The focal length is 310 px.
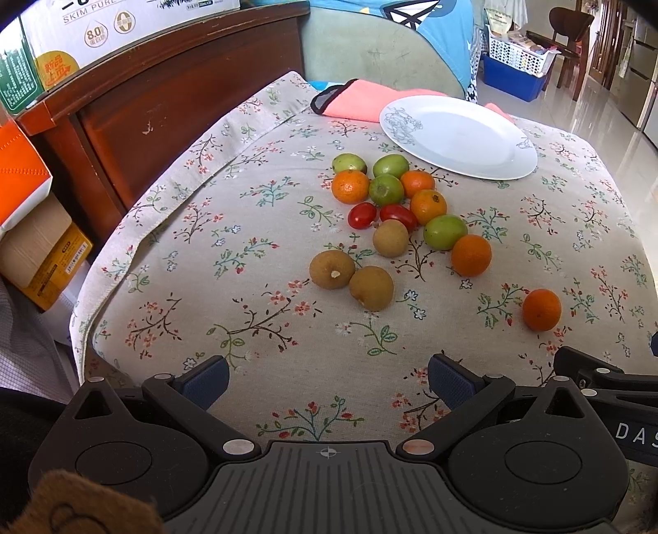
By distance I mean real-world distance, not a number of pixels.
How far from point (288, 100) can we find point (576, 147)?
49.0cm

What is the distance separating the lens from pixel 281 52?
411 millimetres

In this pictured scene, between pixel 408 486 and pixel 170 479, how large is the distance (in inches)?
1.84

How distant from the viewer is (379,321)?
7.79 inches

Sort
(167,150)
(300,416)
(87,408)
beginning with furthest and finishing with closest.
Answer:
1. (167,150)
2. (300,416)
3. (87,408)

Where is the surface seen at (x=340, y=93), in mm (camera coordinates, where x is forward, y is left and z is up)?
(364, -15, 262)

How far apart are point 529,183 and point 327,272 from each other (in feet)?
0.867

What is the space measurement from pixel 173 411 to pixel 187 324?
0.145 metres

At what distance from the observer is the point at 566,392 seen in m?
0.072

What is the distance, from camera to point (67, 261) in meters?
0.320

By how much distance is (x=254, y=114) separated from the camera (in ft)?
1.211

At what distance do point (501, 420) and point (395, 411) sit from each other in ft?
0.305

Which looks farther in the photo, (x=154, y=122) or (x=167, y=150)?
(x=167, y=150)

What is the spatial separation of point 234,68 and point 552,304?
45.5cm

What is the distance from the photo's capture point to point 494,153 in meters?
0.309

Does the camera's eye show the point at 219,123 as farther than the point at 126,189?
Yes

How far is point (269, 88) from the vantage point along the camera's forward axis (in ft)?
1.302

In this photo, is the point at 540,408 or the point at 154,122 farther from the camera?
the point at 154,122

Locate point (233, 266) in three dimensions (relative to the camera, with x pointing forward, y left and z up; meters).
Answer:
(0.232, 0.075, 0.014)

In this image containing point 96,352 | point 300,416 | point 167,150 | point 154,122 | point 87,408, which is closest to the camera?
point 87,408

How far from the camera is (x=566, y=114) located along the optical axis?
126.0cm

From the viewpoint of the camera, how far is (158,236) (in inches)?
10.65

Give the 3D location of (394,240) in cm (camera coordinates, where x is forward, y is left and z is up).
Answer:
(21.8, -4.7, 3.1)
